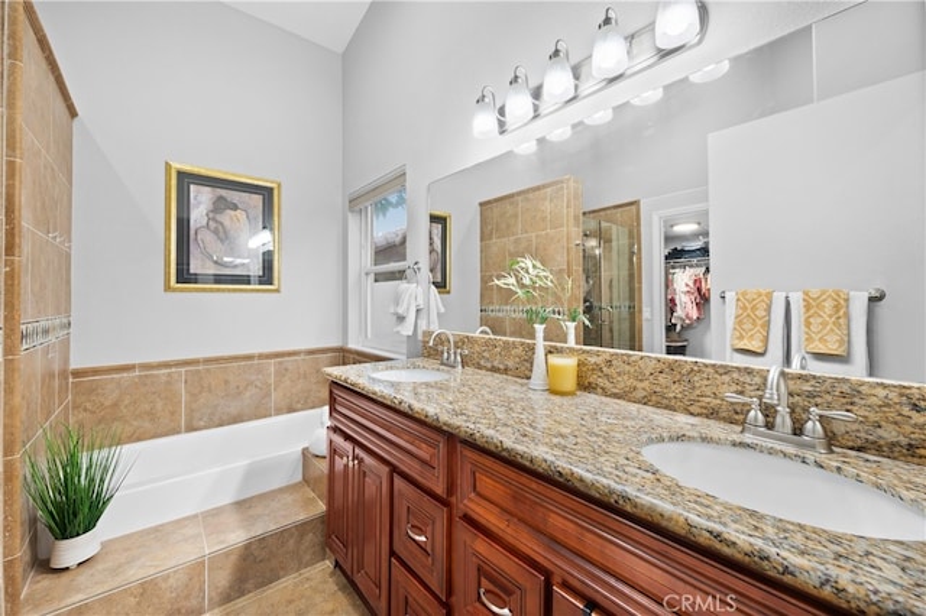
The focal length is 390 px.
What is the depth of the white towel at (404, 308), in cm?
221.5
